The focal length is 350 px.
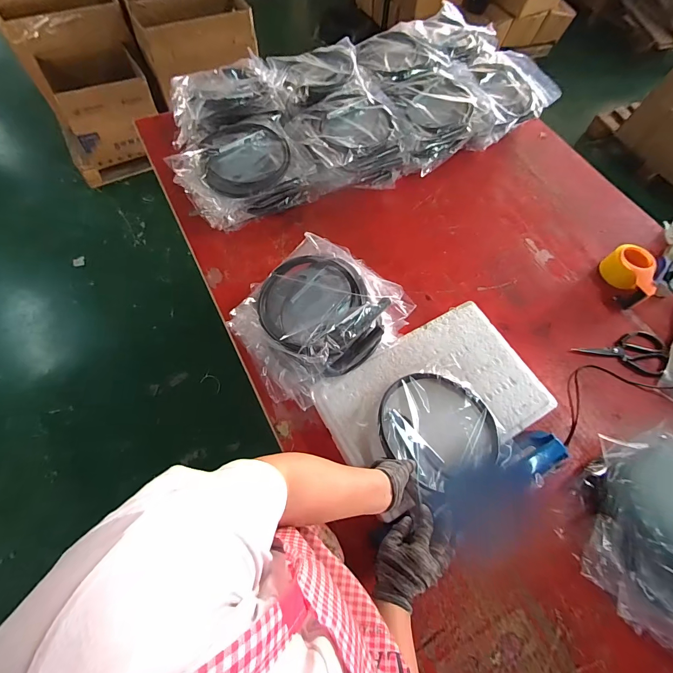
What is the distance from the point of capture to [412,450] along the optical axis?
24.32 inches

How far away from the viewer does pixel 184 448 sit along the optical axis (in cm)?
136.6

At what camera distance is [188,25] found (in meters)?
1.479

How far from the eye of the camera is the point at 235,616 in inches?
7.11

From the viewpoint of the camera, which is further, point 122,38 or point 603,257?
point 122,38

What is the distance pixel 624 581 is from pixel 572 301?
58.1cm

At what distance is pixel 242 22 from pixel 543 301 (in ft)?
5.581

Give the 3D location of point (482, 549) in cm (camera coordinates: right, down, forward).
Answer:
(25.8, 37.6, 62.0)

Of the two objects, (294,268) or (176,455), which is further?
(176,455)

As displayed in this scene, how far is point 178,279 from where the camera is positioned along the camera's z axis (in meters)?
1.588

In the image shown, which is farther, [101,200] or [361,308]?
[101,200]

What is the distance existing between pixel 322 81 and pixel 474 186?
1.736 ft

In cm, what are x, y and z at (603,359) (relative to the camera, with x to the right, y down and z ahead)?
(61.5, 5.4, 80.8)

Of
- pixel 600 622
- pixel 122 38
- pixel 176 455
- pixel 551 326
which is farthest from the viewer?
pixel 122 38

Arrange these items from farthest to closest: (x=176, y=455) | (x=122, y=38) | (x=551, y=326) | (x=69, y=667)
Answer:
(x=122, y=38) > (x=176, y=455) > (x=551, y=326) > (x=69, y=667)

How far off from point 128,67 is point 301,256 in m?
1.505

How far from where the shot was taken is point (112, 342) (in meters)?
1.478

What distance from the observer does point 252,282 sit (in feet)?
2.777

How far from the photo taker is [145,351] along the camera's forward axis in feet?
4.803

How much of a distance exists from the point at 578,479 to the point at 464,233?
25.00 inches

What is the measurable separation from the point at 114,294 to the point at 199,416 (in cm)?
69.5

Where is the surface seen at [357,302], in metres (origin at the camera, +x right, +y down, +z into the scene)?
(0.044, -0.071, 0.729)

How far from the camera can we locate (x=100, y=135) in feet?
5.090
